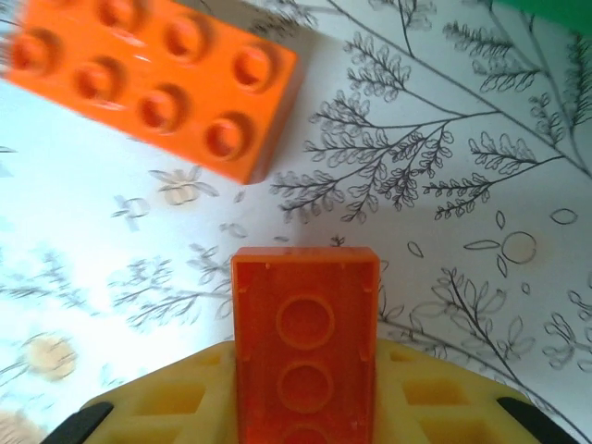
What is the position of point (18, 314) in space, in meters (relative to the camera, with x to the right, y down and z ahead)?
(-0.089, 0.030, 0.114)

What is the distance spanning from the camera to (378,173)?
98mm

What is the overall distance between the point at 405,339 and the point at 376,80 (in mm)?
73

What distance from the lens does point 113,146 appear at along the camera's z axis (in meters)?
0.103

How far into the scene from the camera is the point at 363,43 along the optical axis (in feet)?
0.309

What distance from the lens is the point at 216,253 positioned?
0.345 ft

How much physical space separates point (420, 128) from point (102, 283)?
0.339ft

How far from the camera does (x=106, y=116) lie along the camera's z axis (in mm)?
82

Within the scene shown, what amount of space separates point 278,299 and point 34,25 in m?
0.084

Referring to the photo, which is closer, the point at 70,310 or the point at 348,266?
the point at 348,266

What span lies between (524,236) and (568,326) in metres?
0.029

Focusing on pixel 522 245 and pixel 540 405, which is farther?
pixel 522 245

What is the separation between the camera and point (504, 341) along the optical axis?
10.1 cm

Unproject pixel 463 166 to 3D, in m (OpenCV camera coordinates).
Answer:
(0.044, -0.015, 0.096)

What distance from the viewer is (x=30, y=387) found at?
4.59 inches

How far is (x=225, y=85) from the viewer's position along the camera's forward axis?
79mm

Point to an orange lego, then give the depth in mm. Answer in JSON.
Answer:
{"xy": [305, 334], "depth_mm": 83}

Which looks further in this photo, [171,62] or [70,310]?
[70,310]
